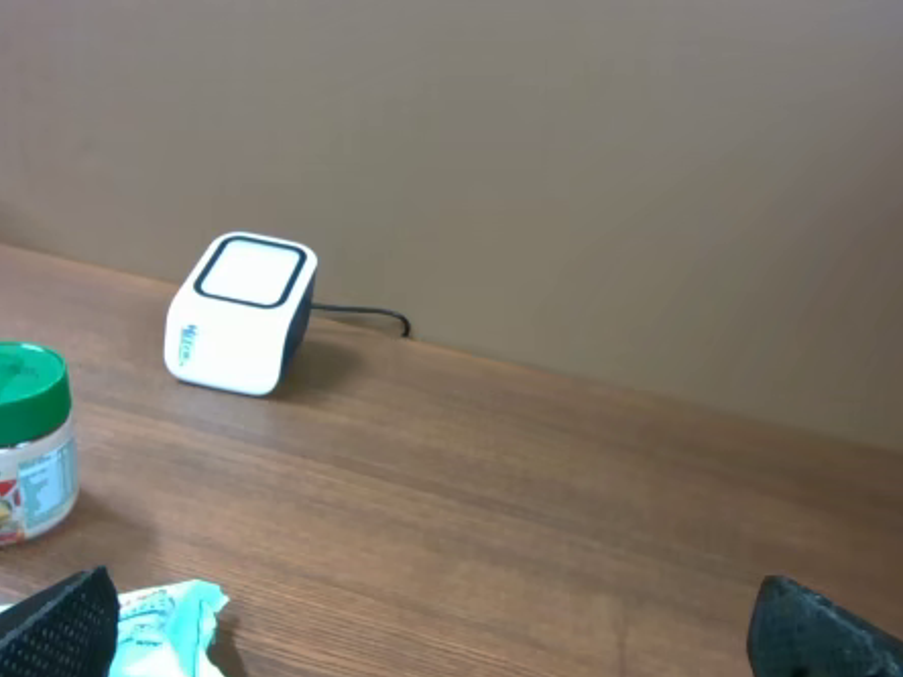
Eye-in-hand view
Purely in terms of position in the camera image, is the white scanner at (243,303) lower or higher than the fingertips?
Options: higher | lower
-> higher
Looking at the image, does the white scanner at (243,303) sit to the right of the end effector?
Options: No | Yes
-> No
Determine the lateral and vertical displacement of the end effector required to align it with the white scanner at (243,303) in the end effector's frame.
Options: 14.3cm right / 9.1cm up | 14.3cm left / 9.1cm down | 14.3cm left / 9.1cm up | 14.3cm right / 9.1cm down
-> 14.3cm left / 9.1cm down
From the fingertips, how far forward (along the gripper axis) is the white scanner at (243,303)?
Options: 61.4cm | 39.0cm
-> 39.0cm
